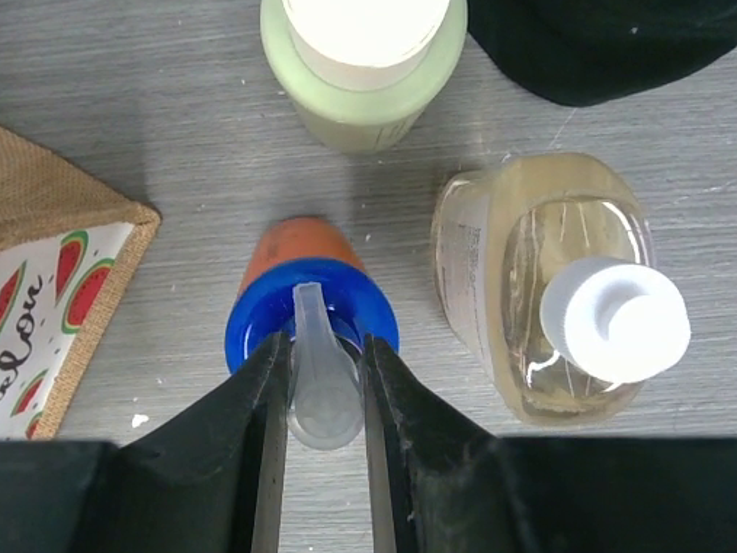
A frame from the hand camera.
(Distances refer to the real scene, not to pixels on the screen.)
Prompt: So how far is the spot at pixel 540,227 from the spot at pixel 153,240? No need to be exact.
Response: I'd say 22 centimeters.

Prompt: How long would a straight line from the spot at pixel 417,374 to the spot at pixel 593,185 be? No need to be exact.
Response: It's about 18 centimeters.

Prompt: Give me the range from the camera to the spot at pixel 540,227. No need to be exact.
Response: Depth: 17 centimeters.

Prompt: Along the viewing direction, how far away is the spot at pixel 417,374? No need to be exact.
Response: The camera is 33 centimeters from the spot at pixel 417,374.

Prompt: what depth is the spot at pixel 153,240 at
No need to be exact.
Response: 31 centimeters from the camera.

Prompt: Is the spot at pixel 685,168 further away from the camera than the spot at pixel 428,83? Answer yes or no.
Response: Yes.

